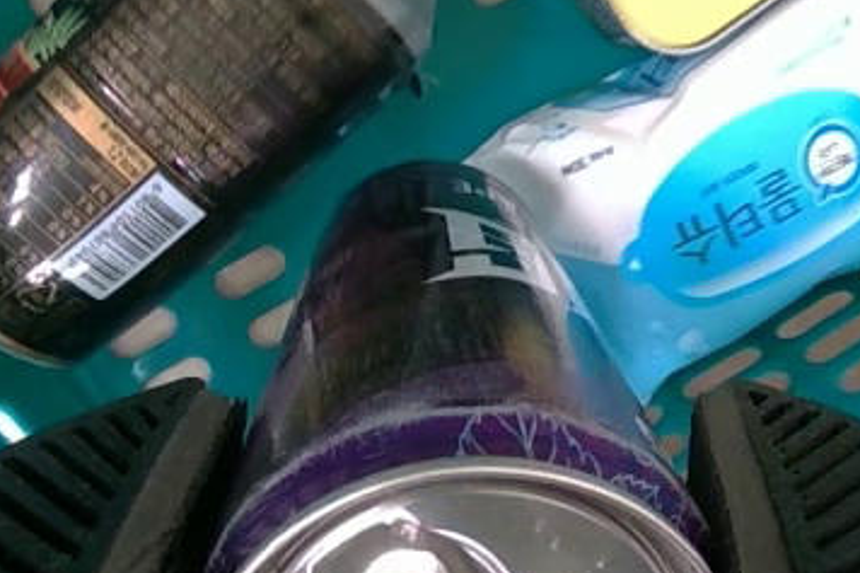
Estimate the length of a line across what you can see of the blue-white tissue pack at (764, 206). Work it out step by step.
Real span ≈ 7.2 cm
Opposite edges: (684, 58), (810, 289)
Span in the image = sqrt((810 - 684)^2 + (289 - 58)^2) = 263 px
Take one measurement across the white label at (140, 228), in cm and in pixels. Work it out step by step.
Real span ≈ 3.2 cm
Opposite edges: (72, 282), (182, 195)
Span in the image = sqrt((182 - 72)^2 + (282 - 195)^2) = 140 px
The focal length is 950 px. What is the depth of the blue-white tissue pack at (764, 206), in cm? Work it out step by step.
Distance = focal length * real span / span in the image = 950 * 7.2 / 263 = 26.0 cm
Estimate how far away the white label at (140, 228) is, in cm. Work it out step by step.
Distance = focal length * real span / span in the image = 950 * 3.2 / 140 = 21.7 cm
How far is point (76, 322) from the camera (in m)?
0.219
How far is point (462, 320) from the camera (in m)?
0.116
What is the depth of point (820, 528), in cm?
9.2
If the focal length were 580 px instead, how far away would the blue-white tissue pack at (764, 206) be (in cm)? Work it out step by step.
Distance = focal length * real span / span in the image = 580 * 7.2 / 263 = 15.9 cm
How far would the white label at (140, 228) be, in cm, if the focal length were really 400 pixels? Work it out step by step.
Distance = focal length * real span / span in the image = 400 * 3.2 / 140 = 9.1 cm
